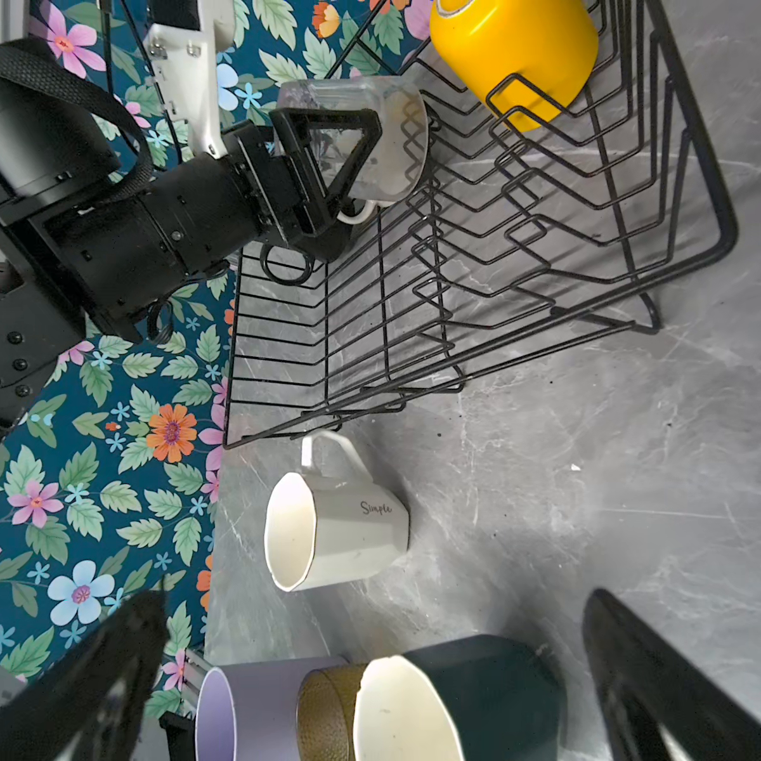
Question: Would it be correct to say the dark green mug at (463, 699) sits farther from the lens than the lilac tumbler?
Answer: no

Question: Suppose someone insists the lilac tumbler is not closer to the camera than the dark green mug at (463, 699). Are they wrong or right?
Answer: right

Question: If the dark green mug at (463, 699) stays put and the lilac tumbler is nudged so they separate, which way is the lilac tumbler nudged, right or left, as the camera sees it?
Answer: left

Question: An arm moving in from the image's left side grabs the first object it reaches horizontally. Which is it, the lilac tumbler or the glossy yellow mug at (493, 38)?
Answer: the lilac tumbler

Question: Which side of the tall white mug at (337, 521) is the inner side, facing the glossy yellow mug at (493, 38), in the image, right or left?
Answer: right

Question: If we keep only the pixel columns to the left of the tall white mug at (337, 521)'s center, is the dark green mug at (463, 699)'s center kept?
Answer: no

